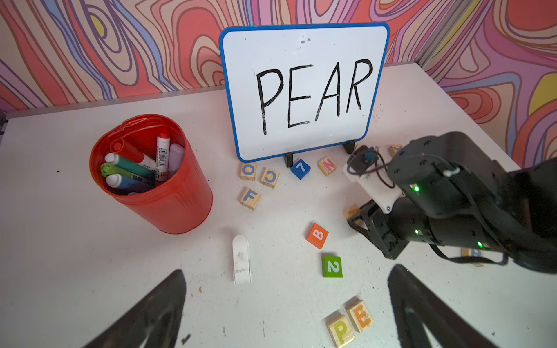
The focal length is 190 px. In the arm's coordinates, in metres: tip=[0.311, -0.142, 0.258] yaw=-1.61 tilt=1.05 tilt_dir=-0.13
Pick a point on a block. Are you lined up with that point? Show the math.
Block: at (358, 313)
Spot straight below the gripper: (256, 297)
Offset right in the image ≈ 0.157 m
Offset up in the image ≈ -0.020 m
Image right, in the arm's axes = (cos(yaw), sin(yaw)) = (cos(-1.61), sin(-1.61)) = (-0.039, -0.999)
Image up, in the arm's axes = (-sin(yaw), cos(yaw)) = (0.999, -0.039)
Move = offset right × image right + offset up × image up = 0.157 × (-0.039, -0.999) + (-0.020) × (0.999, -0.039) = (-0.026, -0.156) m
New position = tip + move = (0.311, -0.142) + (-0.026, -0.156) = (0.285, -0.298) m
Distance to move = √((-0.026)² + (-0.156)²) = 0.158 m
Lined up (within 0.02 m)? 0.158 ≥ 0.02, so no
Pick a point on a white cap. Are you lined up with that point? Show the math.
White cap: at (113, 179)
Spot straight below the gripper: (256, 297)
Offset right in the image ≈ -0.175 m
Offset up in the image ≈ 0.104 m
Image right, in the arm's axes = (cos(yaw), sin(yaw)) = (cos(-1.61), sin(-1.61)) = (-0.039, -0.999)
Image up, in the arm's axes = (-sin(yaw), cos(yaw)) = (0.999, -0.039)
Move = offset right × image right + offset up × image up = -0.175 × (-0.039, -0.999) + 0.104 × (0.999, -0.039) = (0.111, 0.171) m
New position = tip + move = (0.311, -0.142) + (0.111, 0.171) = (0.422, 0.029) m
Distance to move = √(0.111² + 0.171²) = 0.204 m
Lined up (within 0.02 m)? 0.204 ≥ 0.02, so no
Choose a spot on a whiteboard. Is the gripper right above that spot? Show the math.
Whiteboard: at (292, 112)
Spot straight below the gripper: (256, 297)
Offset right in the image ≈ 0.048 m
Offset up in the image ≈ 0.279 m
Image right, in the arm's axes = (cos(yaw), sin(yaw)) = (cos(-1.61), sin(-1.61)) = (-0.039, -0.999)
Image up, in the arm's axes = (-sin(yaw), cos(yaw)) = (0.999, -0.039)
Move = offset right × image right + offset up × image up = 0.048 × (-0.039, -0.999) + 0.279 × (0.999, -0.039) = (0.277, -0.059) m
New position = tip + move = (0.311, -0.142) + (0.277, -0.059) = (0.588, -0.201) m
Distance to move = √(0.277² + (-0.059)²) = 0.283 m
Lined up (within 0.02 m)? 0.283 ≥ 0.02, so no
